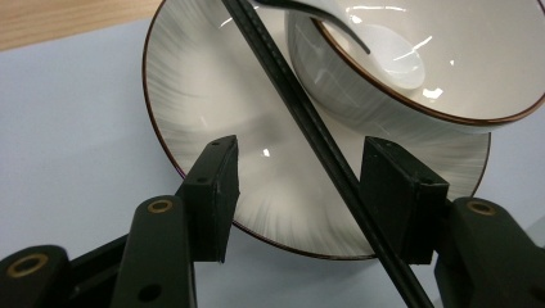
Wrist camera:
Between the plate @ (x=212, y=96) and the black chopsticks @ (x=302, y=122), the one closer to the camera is the black chopsticks.
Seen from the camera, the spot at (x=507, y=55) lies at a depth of 5.0 inches.
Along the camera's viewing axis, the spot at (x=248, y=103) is 6.0 inches out.
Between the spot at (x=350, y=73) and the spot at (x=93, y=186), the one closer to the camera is the spot at (x=350, y=73).
